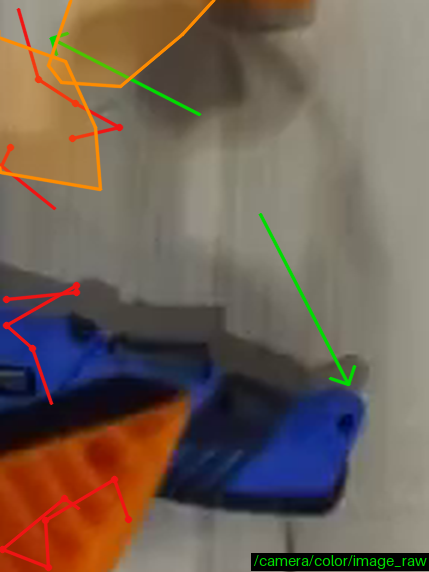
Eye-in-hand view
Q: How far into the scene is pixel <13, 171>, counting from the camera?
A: 39.9 cm
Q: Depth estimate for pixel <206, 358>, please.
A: 38.3 cm
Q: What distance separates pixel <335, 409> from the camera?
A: 37.4 cm
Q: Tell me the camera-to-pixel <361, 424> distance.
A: 40.5 cm
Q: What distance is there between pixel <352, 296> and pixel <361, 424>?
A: 4.6 cm
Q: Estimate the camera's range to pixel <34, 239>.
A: 40.2 cm
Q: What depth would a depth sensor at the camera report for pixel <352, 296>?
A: 39.9 cm
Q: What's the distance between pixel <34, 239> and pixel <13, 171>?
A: 2.6 cm
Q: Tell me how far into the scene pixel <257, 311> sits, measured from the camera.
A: 40.1 cm
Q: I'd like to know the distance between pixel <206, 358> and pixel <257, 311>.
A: 3.1 cm
